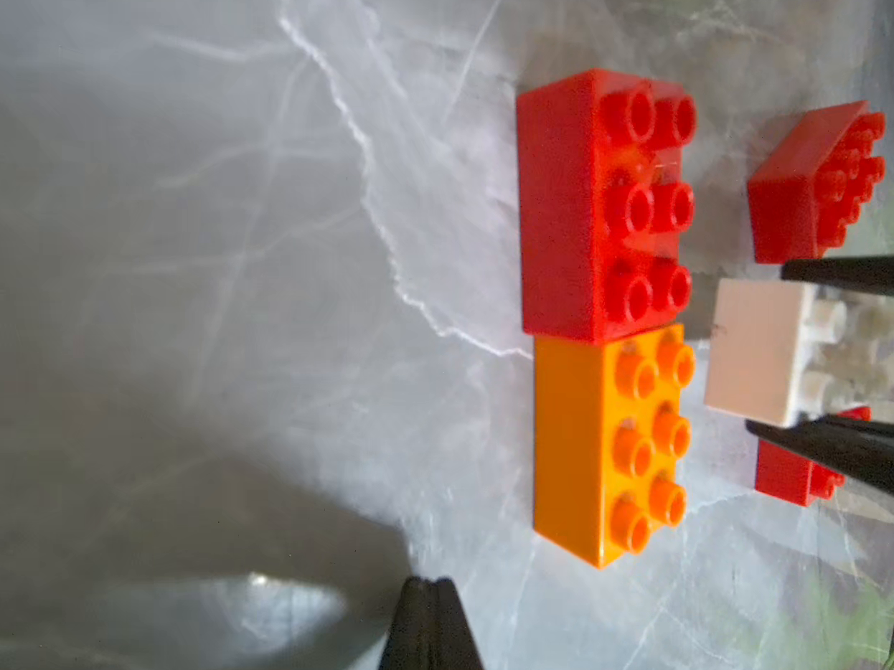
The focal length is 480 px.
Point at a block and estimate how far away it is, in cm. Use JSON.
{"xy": [608, 127], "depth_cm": 9.0}
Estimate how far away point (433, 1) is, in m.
0.09
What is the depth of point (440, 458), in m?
0.10
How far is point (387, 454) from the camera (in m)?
0.09
